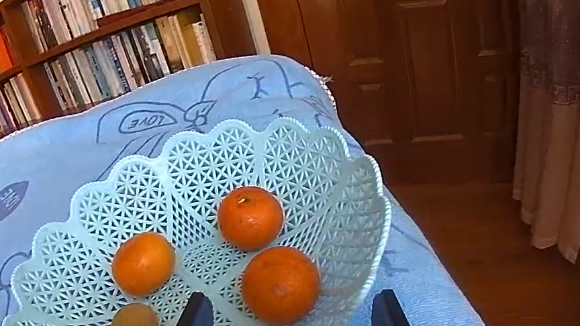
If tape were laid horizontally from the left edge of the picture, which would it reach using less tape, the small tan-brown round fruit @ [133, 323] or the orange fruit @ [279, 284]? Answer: the small tan-brown round fruit
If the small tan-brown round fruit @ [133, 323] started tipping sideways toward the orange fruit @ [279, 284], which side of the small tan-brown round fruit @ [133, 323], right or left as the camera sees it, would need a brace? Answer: right
